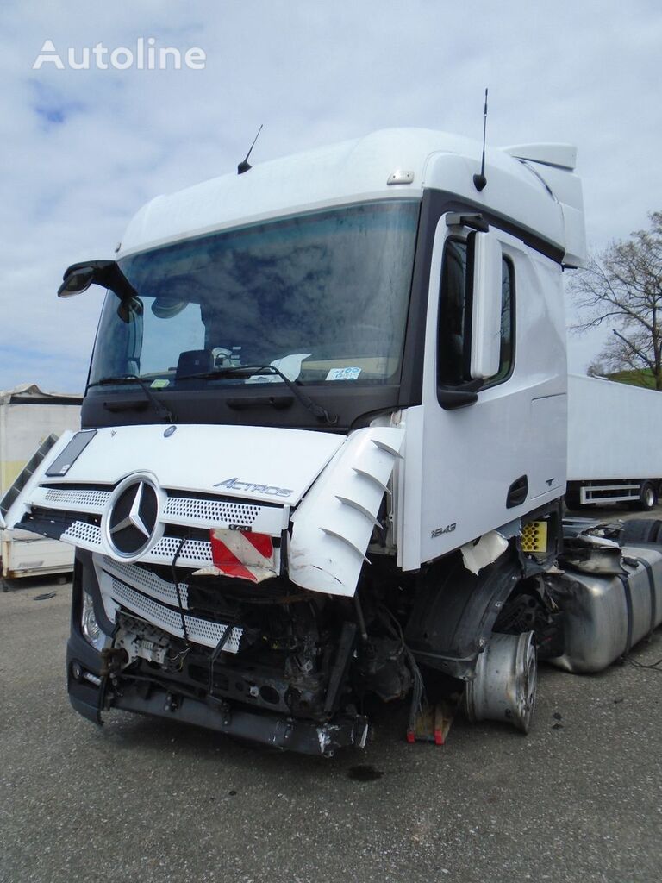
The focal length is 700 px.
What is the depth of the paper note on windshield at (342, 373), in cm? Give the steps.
Endpoints: (327, 374), (360, 373)
Actual size ≈ 14.0 cm
Size in the image = sqrt((360 - 327)^2 + (374 - 373)^2) = 33 px
Distance = focal length * actual size / size in the image = 700 * 14.0 / 33 = 297.0 cm
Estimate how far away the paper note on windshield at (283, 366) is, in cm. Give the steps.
Endpoints: (248, 381), (311, 353)
Actual size ≈ 30.5 cm
Size in the image = sqrt((311 - 248)^2 + (381 - 353)^2) = 69 px
Distance = focal length * actual size / size in the image = 700 * 30.5 / 69 = 309.4 cm
